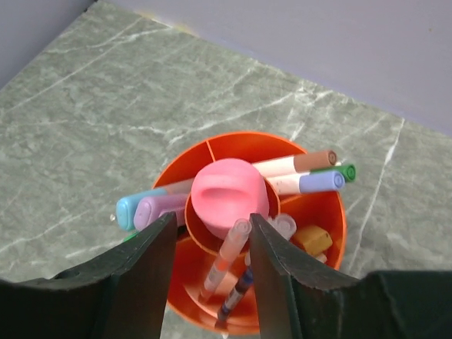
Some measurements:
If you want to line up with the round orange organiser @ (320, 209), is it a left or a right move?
Right.
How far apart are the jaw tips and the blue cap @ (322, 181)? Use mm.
84 mm.
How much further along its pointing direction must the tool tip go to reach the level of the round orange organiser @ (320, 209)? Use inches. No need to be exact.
2 in.
